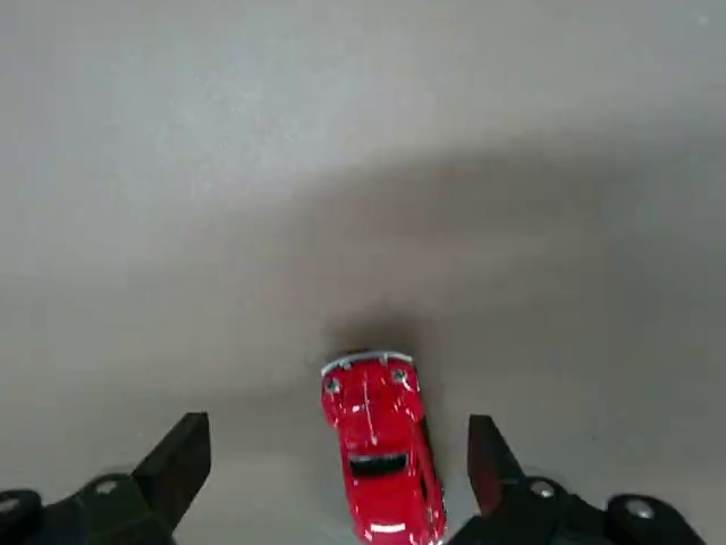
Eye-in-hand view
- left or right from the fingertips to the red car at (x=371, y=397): right
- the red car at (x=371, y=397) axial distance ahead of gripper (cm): 4
